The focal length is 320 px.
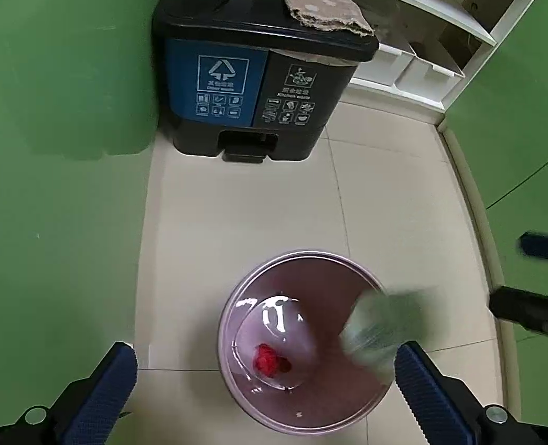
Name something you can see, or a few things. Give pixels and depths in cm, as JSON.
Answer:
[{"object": "brown cloth", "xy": [323, 3], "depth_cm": 49.9}, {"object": "crumpled red paper", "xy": [270, 360], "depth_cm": 48.3}, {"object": "pink round bin", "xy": [304, 422], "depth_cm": 32.3}, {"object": "black two-part pedal bin", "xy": [257, 86], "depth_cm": 58.5}]

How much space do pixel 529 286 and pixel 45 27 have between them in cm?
98.4

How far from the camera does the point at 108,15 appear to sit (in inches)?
10.16

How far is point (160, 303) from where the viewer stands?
1.920 ft

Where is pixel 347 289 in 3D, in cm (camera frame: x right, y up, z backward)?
(9.4, -8.3, -39.7)

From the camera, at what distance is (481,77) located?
0.80 meters

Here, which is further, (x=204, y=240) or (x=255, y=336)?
(x=204, y=240)

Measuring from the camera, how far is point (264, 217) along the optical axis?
0.72 meters

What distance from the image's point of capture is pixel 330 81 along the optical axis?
1.918ft

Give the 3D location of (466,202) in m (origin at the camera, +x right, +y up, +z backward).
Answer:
(0.626, 0.082, -0.917)

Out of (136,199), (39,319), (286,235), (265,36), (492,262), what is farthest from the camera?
(492,262)

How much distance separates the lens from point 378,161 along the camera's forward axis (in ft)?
2.93

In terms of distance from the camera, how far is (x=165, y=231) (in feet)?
2.16

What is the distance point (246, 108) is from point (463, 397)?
2.125 ft

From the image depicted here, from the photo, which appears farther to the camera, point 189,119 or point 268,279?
point 189,119

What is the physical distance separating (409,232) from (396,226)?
0.138 ft

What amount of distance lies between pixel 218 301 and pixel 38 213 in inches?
18.28

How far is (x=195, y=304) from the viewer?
23.66 inches
